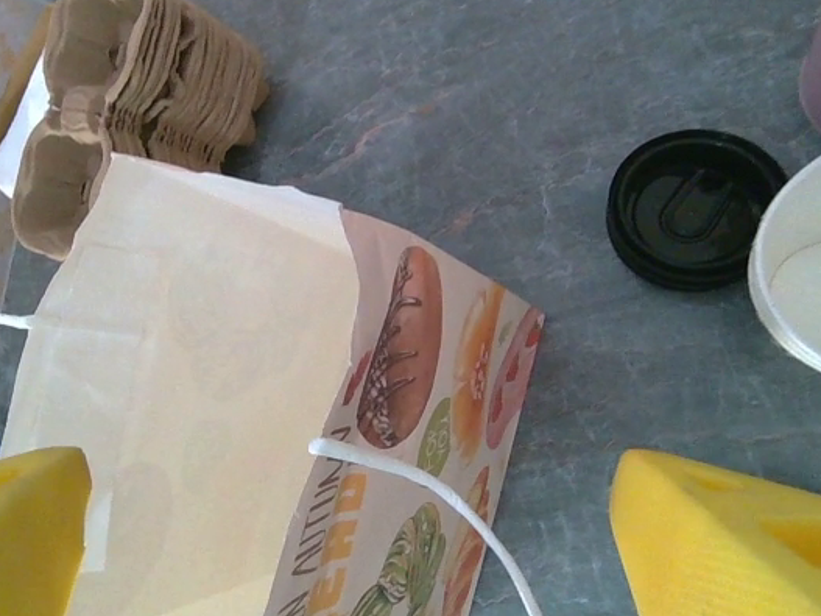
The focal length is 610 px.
forward distance from the gripper tips along the gripper's pointing direction to the black lid at [692, 192] ... 261 millimetres
lateral correction for the black lid at [692, 192] ... right
